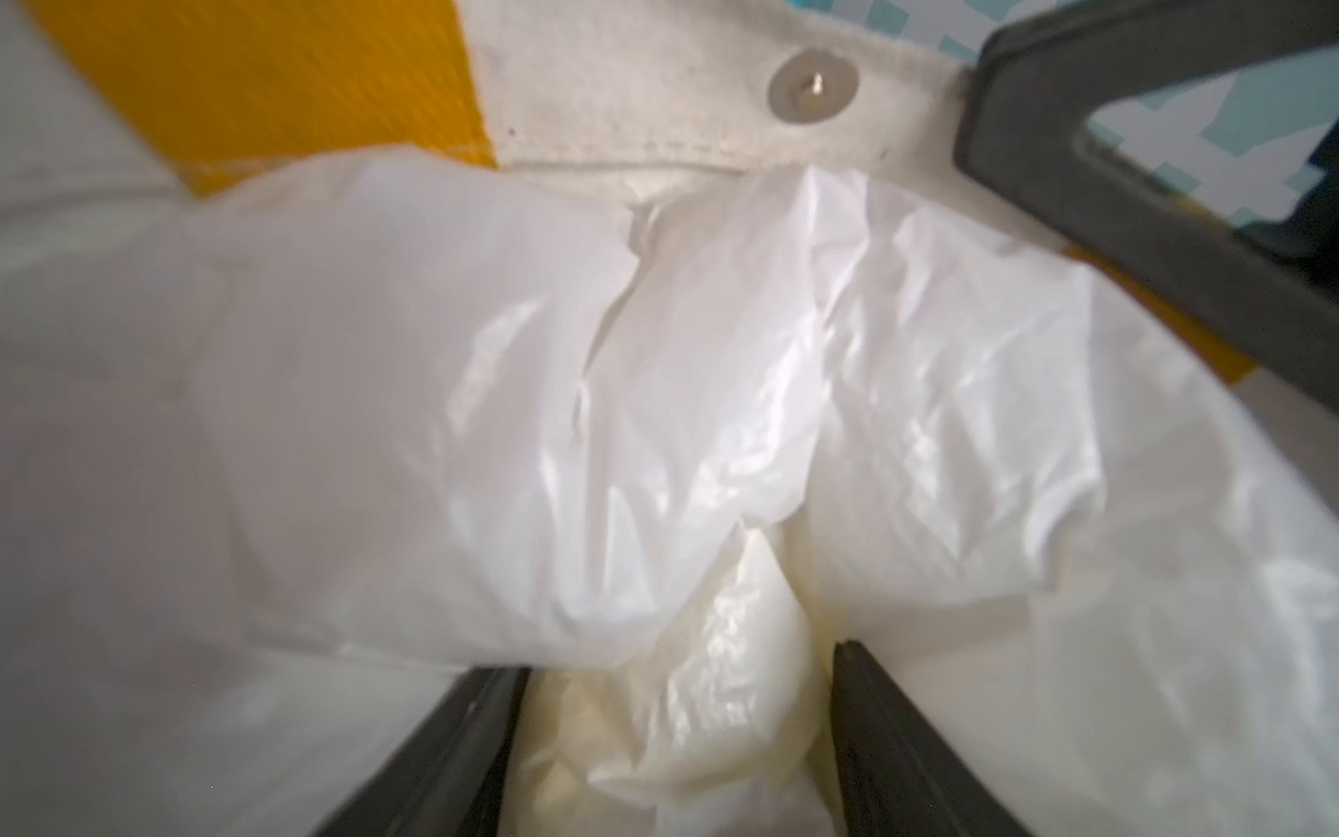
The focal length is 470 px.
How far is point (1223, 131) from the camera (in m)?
0.33
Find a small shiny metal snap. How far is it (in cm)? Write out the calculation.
Position in the image: (811, 91)
Opposite edges: (769, 86), (857, 86)
Size in the image = 857 - 769 = 88 px
True size ~ 1.7 cm
Distance from the camera = focal length * true size / size in the image = 470 * 1.7 / 88 = 9.1 cm
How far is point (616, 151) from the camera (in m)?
0.09
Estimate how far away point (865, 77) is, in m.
0.09
